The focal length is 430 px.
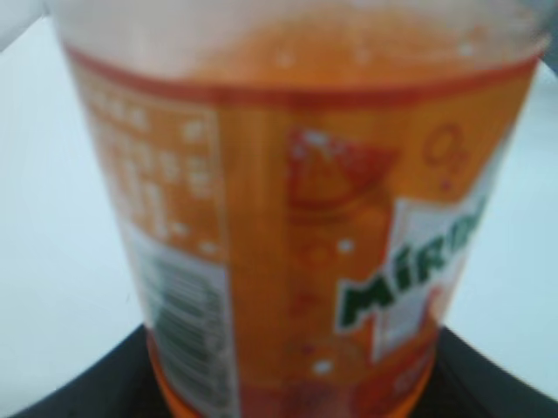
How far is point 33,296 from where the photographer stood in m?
0.23

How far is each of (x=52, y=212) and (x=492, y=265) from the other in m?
0.27

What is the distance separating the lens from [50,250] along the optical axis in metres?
0.25

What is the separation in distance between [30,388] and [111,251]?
0.08m

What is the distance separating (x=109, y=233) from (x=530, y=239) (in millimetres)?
258

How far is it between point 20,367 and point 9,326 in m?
0.03

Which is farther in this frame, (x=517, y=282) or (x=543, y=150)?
(x=543, y=150)

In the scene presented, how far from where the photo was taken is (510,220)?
0.910 ft

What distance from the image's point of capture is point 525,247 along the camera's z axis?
0.854ft

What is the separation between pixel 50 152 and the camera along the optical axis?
0.32 m

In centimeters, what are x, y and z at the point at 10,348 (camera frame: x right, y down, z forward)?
(-12.8, 7.4, 20.7)

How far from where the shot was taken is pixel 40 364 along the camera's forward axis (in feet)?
0.66

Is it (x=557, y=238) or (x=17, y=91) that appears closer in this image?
(x=557, y=238)

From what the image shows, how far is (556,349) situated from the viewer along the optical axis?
0.21m

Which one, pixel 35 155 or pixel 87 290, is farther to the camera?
pixel 35 155

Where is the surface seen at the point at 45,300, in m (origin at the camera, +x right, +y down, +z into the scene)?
(-0.122, 0.056, 0.226)

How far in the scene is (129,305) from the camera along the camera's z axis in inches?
8.84

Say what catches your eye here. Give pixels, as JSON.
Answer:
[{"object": "bottle", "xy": [296, 219]}]
